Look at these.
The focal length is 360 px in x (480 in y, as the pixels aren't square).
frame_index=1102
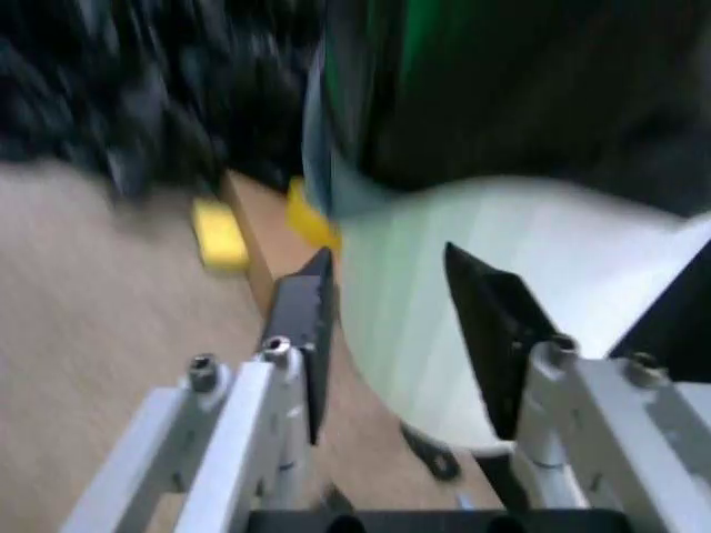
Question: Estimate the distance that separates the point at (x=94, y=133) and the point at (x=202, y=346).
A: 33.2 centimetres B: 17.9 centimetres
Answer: A

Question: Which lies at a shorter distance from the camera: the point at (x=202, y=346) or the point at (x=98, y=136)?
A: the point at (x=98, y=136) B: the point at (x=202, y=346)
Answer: B

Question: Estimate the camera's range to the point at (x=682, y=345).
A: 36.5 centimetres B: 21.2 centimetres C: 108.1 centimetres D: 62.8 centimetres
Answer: A

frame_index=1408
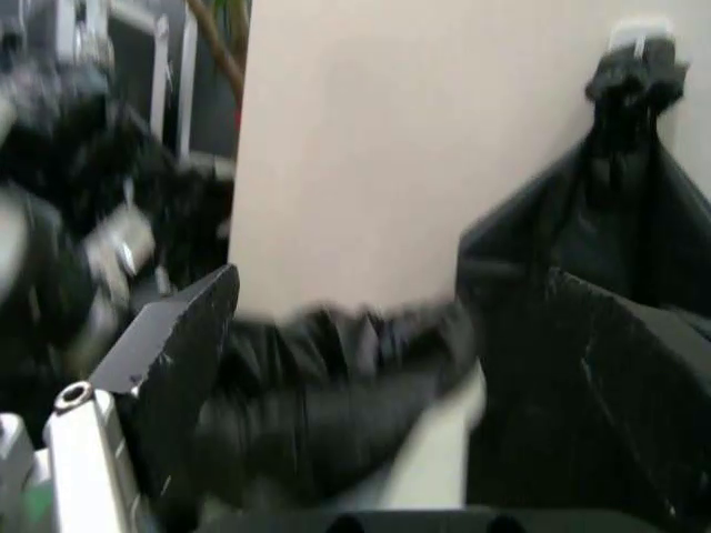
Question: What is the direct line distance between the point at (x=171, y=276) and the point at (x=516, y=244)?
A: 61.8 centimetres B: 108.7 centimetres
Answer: A

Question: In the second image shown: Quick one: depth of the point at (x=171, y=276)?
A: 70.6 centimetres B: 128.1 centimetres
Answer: A

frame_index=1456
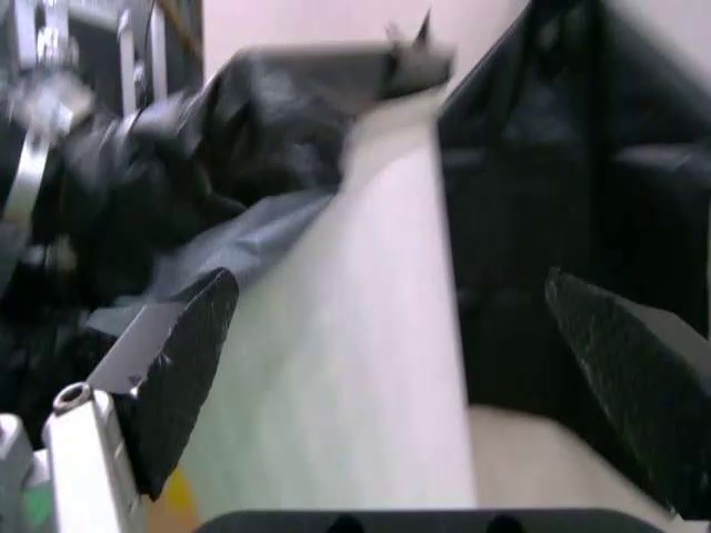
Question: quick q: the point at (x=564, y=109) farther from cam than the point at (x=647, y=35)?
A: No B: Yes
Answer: B

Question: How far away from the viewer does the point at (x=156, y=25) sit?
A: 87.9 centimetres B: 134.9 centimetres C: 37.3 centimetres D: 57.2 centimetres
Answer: B

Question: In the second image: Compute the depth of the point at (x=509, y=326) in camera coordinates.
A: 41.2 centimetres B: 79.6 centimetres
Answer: A

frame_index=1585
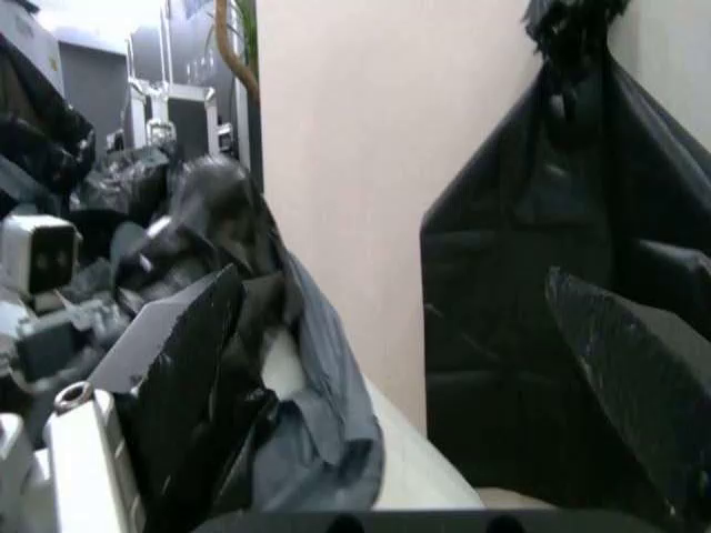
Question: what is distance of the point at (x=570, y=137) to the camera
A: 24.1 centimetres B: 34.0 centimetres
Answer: B

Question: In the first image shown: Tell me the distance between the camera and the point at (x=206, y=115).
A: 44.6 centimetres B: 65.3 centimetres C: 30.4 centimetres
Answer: B

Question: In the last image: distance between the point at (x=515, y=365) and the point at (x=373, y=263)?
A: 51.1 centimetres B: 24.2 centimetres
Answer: B

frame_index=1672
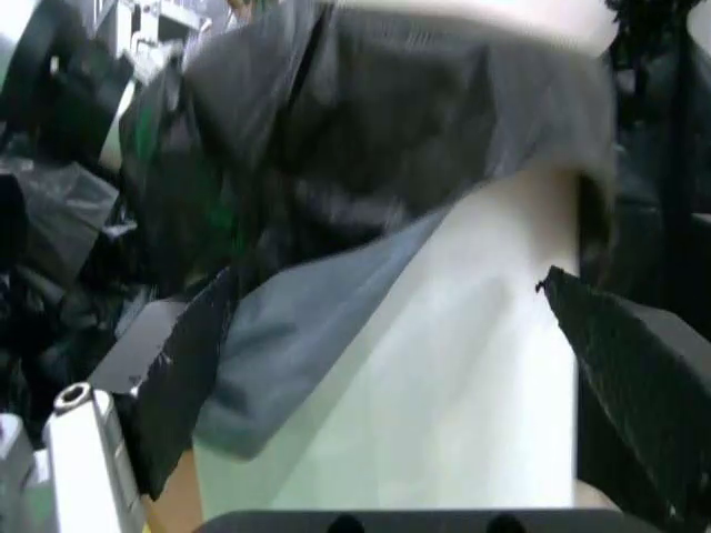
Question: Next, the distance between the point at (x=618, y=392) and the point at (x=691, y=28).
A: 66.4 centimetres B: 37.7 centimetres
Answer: B

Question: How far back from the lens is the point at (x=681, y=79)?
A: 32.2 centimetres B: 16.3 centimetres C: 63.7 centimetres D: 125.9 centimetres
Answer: A

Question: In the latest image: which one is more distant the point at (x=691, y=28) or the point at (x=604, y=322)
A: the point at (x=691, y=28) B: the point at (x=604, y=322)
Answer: A

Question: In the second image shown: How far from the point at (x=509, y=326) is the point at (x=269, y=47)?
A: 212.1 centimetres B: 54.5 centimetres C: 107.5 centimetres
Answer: B

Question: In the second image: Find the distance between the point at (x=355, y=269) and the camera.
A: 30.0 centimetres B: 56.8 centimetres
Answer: B

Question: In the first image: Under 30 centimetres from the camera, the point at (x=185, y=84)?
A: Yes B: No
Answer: B

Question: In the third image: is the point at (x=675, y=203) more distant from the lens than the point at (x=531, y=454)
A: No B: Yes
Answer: A

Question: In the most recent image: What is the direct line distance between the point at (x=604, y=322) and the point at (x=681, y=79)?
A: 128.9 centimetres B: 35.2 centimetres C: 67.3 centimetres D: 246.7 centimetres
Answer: B

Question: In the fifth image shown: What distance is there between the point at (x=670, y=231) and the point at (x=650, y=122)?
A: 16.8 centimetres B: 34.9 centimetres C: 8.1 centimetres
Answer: C

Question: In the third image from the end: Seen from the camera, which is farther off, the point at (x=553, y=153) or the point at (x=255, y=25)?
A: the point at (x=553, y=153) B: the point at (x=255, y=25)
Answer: B

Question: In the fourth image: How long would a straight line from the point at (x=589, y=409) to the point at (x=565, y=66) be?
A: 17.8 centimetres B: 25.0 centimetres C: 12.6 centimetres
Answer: B

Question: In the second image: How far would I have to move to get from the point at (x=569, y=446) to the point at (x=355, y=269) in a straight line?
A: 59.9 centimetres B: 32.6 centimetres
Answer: B

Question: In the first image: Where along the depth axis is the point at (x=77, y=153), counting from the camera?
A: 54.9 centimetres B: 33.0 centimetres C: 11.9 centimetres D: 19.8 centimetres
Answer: A

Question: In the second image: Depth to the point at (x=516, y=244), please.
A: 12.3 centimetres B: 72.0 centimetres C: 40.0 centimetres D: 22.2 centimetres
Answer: C

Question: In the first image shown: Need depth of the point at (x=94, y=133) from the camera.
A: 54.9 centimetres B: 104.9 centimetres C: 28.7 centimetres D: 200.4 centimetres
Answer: A

